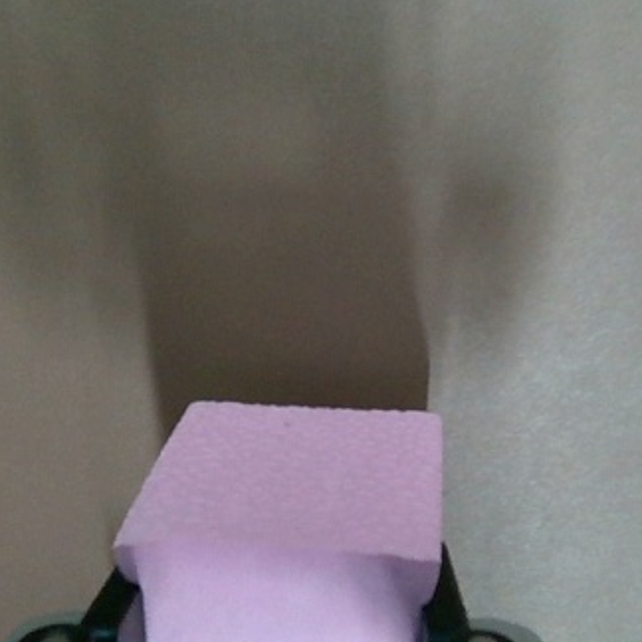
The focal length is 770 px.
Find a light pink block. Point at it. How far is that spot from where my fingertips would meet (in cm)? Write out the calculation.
Where the fingertips would meet: pixel (289, 606), depth ~ 16.4 cm
Light pink block: pixel (280, 539), depth ~ 13.2 cm
Ahead = object depth - fingertip depth = 13.2 - 16.4 = -3.2 cm
Right of the fingertips ~ 0.1 cm
Down from the fingertips ~ -2.4 cm
Total distance = sqrt(ahead**2 + right**2 + down**2) = sqrt((-3.2)**2 + 0.1**2 + (-2.4)**2) = 4.0 cm
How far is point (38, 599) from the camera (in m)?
0.229
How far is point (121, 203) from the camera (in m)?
0.188
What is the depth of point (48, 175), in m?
0.188
